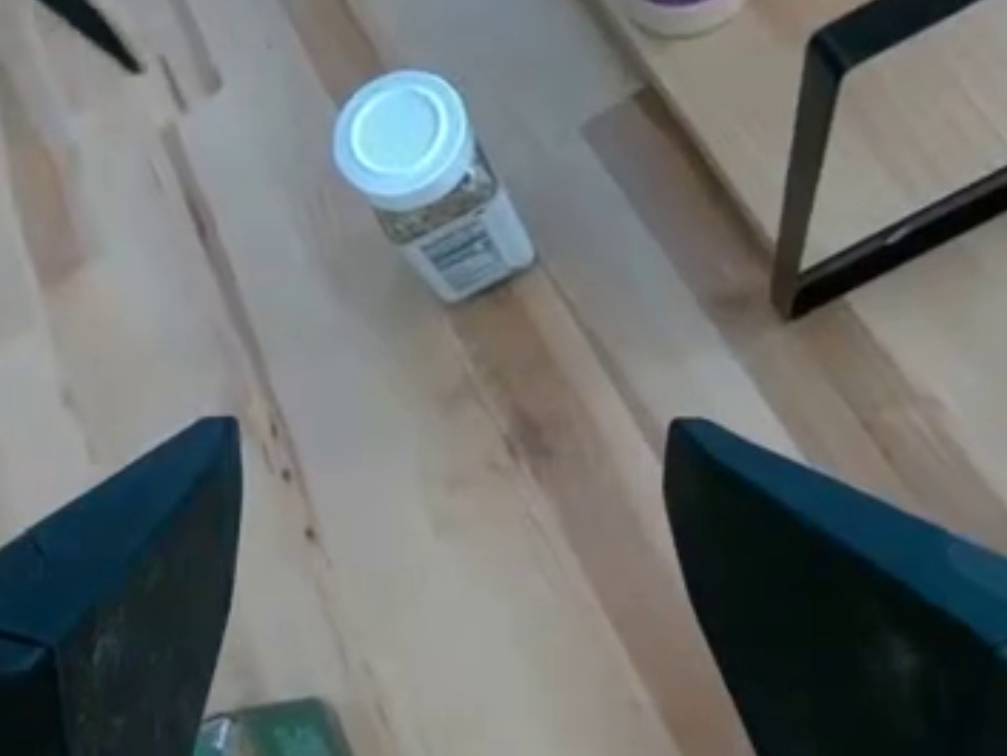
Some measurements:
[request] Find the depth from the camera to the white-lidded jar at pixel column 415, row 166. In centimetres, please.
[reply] 28.6 cm
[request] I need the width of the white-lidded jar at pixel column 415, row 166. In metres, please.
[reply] 0.040 m
